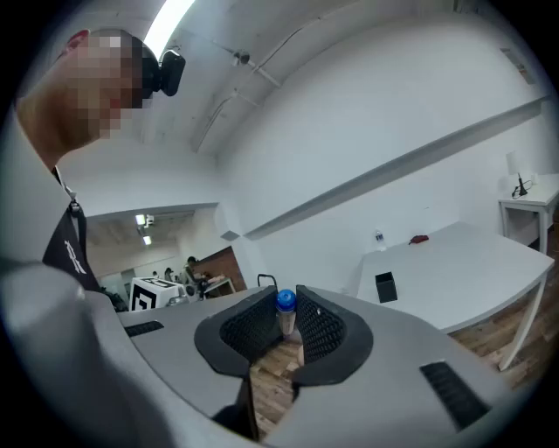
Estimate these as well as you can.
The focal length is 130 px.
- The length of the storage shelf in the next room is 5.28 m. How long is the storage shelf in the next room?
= The storage shelf in the next room is 5.28 m long.
- How much further from the camera does the point at (x=258, y=279) appear to be than the point at (x=338, y=128)? I need it in meters. A rough figure will do. Digits only.
= 0.8
- Give me the depth of the point @ (x=384, y=285). I need it in meters. A rough figure will do. Digits only.
= 0.5
- Camera distance of the point at (x=289, y=345)? I need it in meters. A rough figure will do. Digits only.
= 1.2
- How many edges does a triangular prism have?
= A triangular prism has nine edges.
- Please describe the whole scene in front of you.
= This is a bright indoor room with white walls, a high ceiling and wood-look flooring, seen through a wide-angle lens. A person leans in at the left wearing a device on their head, while dark gripper jaws are in the middle of the view. Pale tables with a few small items on them stand around the room.
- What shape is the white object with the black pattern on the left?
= Roughly a cube.
- depth of the point at (x=261, y=226)
I need it in meters. A rough figure will do. Digits only.
= 1.8
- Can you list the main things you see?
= I see a person with a head-mounted device, dark gripper jaws, a blue-topped object between them, white tables, a white cube with a black pattern, and a few small items on the tables.
